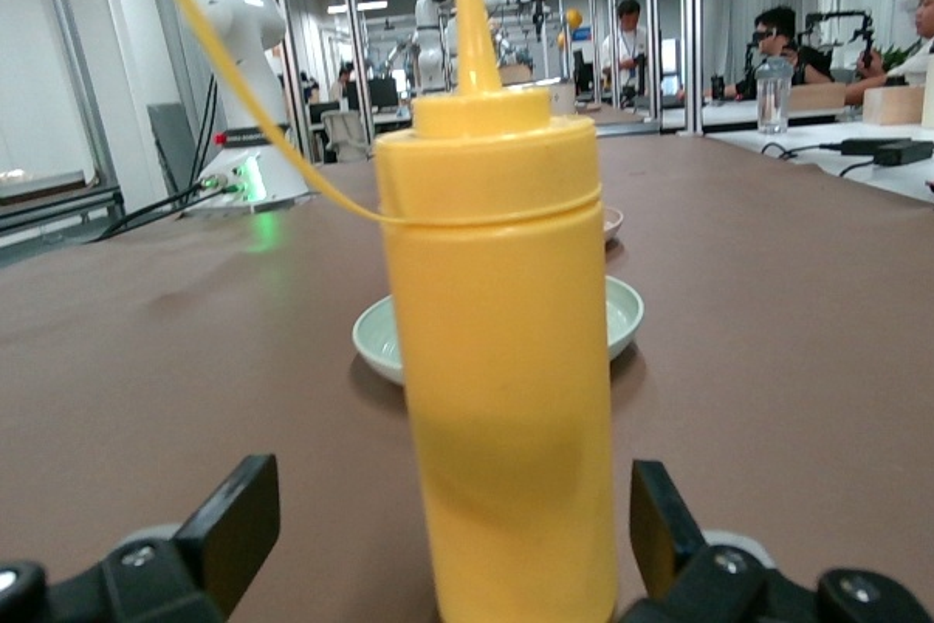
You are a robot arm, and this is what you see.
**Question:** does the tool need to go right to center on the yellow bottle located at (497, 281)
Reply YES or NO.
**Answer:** YES

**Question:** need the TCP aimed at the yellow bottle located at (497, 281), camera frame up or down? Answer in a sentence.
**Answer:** In this camera frame, the fingers aim at the yellow bottle located at (497, 281) once they move up.

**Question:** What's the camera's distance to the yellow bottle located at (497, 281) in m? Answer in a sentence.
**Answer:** The yellow bottle located at (497, 281) sits 0.145 m from the camera.

